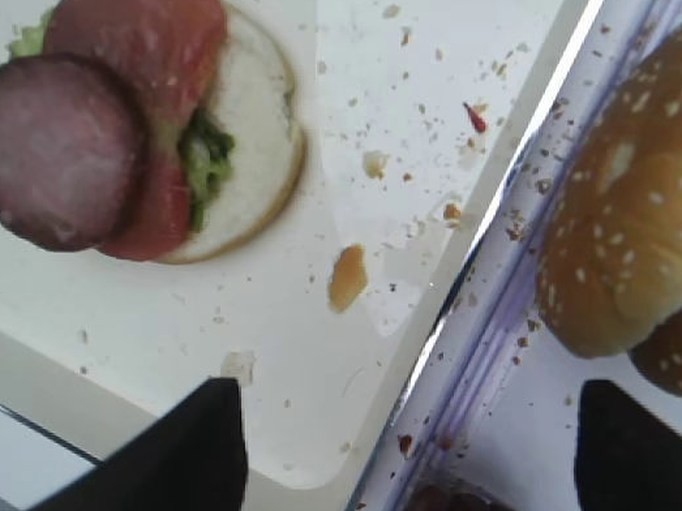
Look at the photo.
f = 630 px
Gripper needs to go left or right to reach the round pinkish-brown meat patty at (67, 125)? Hmm, left.
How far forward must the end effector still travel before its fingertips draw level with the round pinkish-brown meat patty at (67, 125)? Something like 85 millimeters.
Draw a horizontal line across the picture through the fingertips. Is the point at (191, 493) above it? No.
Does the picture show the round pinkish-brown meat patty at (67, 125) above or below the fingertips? In the picture, the round pinkish-brown meat patty at (67, 125) is above the fingertips.
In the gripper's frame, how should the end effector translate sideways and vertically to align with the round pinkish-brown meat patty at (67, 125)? It's 97 millimeters to the left and 41 millimeters up in the gripper's frame.
